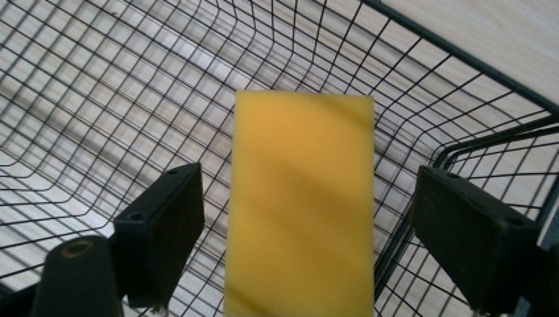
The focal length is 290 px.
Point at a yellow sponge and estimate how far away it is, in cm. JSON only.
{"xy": [299, 262], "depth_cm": 12.9}
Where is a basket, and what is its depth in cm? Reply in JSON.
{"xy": [124, 70], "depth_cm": 17.5}
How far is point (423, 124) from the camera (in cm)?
17.3
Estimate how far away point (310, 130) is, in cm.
13.8
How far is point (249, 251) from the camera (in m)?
0.130
